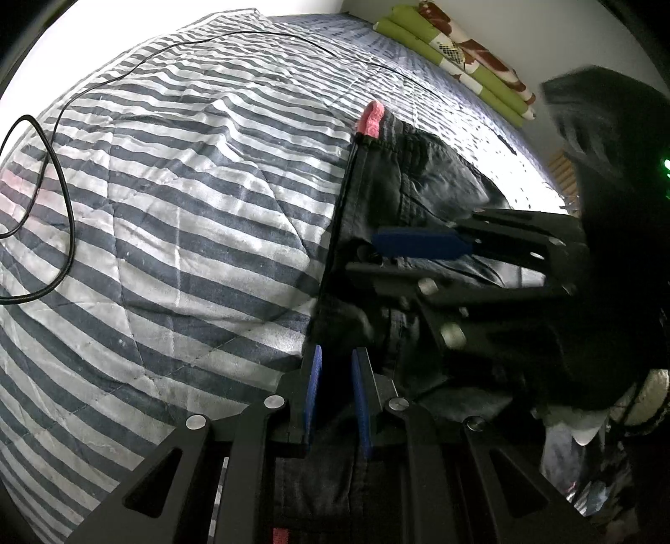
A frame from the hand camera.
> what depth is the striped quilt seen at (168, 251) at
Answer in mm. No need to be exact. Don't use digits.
One hundred nine millimetres.
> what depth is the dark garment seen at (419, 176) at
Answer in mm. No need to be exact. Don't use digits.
One hundred ninety-five millimetres.
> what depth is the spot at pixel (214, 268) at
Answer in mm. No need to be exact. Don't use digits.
One hundred sixteen millimetres.
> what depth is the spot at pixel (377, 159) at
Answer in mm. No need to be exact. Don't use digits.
One hundred eighty-seven millimetres.
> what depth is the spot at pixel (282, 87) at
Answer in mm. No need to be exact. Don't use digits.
One hundred ninety-eight millimetres.
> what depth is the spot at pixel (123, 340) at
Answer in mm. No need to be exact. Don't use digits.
Eighty-five millimetres.
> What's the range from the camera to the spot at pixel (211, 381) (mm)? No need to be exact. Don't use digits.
Ninety-seven millimetres.
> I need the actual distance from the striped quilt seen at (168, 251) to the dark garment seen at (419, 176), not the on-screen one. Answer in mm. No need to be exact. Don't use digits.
One hundred ninety-one millimetres.
